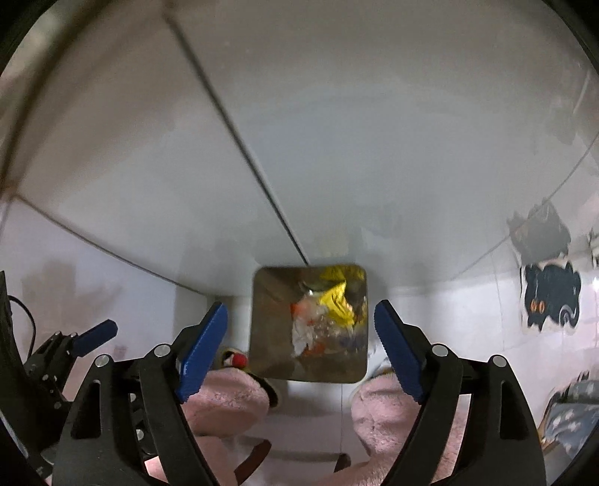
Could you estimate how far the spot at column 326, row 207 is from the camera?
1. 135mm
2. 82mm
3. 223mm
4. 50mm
3
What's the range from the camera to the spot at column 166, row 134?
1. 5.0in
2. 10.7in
1
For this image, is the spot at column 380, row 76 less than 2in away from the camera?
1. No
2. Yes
1
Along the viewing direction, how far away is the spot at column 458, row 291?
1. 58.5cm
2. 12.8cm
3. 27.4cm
1
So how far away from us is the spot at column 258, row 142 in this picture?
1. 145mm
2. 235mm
1
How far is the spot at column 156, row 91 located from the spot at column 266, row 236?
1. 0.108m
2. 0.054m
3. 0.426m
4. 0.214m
4
